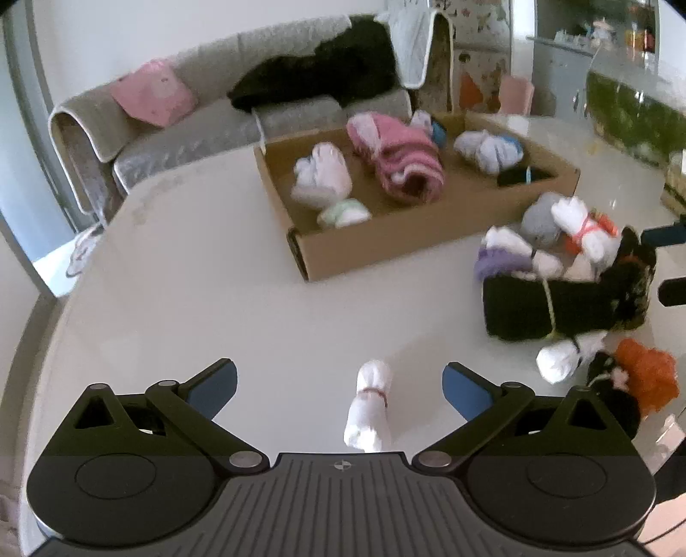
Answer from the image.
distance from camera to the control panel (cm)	Not in view.
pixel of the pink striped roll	(398,160)
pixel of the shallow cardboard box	(386,248)
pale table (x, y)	(193,300)
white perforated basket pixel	Can't see any white perforated basket.
